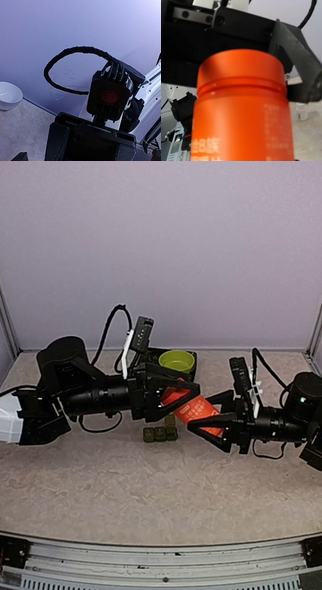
Can you tell if point (40, 90) is closer to the camera than point (53, 14)?
A) Yes B) No
Answer:
B
In terms of distance to the camera, which is greater: point (113, 84) or point (41, 22)?
A) point (41, 22) B) point (113, 84)
Answer:
A
Answer this for the image: point (62, 81) closer to the camera than the white bowl at (6, 95)?
A) Yes B) No
Answer:
B
what's the real distance the white bowl at (6, 95) to point (114, 29)
A) 47.7cm B) 92.6cm C) 24.6cm D) 179.6cm
Answer:
A
Has point (114, 29) got more than 100cm of space between it and the camera?
A) Yes B) No
Answer:
B
Work out how far point (31, 31) is from the camera's viewpoint.
A) 125.9cm B) 64.0cm
Answer:
B
